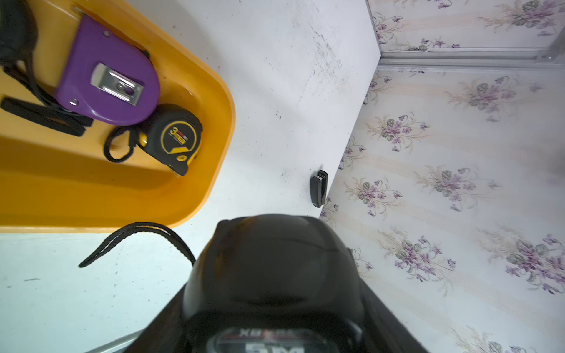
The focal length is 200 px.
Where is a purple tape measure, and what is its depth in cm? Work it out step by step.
Pixel: (106, 73)
Opposite edges: (98, 119), (126, 42)
Size in the image = √((126 − 98)² + (119 − 42)²) = 82 px
Real size ≈ 6.7 cm
Distance from the camera = focal length × real size ÷ size in the image = 200 × 6.7 ÷ 82 = 16.3 cm
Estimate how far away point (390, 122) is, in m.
0.67
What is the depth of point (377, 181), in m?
0.67
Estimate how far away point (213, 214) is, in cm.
33.7
